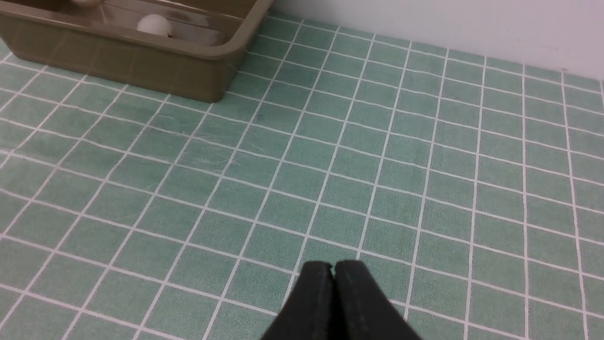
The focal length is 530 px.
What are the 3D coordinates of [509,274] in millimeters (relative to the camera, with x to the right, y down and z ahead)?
(183, 92, 462)

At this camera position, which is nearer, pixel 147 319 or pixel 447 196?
pixel 147 319

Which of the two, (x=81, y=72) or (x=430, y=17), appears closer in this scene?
(x=81, y=72)

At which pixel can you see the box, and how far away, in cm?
(212,55), 49.9 cm

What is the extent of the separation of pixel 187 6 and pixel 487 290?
1.686 ft

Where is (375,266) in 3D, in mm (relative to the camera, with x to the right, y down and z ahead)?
(64, 84, 457)

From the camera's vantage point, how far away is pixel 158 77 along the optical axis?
56.6 centimetres

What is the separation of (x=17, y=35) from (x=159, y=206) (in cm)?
25.8

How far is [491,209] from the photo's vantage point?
0.511 meters

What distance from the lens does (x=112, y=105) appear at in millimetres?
569

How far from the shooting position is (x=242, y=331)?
16.10 inches

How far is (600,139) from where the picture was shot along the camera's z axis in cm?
59.3

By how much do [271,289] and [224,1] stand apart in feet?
1.354

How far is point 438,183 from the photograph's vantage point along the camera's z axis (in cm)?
52.8

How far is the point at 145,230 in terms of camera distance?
0.466m

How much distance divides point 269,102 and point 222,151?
0.092m

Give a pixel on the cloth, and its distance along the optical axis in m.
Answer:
[398,177], 0.529 m

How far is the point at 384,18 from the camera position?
0.690 metres

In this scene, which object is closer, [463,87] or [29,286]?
[29,286]
